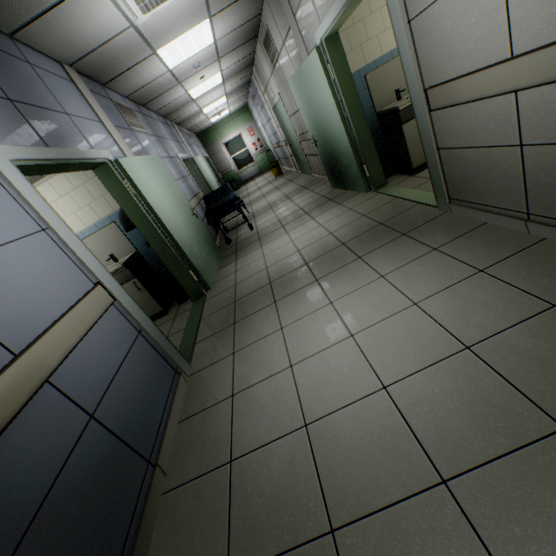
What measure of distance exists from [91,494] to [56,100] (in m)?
3.57

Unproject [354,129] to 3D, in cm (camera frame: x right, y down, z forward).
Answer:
(107, -208, 391)

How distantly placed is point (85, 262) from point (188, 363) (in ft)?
4.15

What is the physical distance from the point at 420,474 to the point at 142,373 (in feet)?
6.08

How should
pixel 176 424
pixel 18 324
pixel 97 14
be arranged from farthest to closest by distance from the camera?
pixel 97 14 > pixel 176 424 > pixel 18 324

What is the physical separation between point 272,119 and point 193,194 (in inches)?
184

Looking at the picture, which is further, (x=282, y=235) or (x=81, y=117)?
(x=282, y=235)

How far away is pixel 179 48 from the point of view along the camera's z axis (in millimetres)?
4645

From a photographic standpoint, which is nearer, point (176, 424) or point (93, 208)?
point (176, 424)

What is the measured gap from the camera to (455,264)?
6.95 ft

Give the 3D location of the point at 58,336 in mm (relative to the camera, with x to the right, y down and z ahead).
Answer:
(-1210, 323, 1533)

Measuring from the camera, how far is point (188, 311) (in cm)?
395

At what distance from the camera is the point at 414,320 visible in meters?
1.86

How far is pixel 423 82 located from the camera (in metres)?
2.27

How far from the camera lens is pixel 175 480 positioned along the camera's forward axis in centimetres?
172

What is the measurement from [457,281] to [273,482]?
1.73 metres

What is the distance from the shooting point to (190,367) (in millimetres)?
2686

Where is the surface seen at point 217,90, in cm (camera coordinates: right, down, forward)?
(-184, -572, 849)

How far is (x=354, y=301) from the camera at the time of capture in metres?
2.34

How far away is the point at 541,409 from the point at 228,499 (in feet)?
5.00

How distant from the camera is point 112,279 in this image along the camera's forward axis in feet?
7.36

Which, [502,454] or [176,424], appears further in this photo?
[176,424]

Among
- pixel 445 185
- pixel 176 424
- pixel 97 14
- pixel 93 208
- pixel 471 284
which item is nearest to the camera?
pixel 471 284
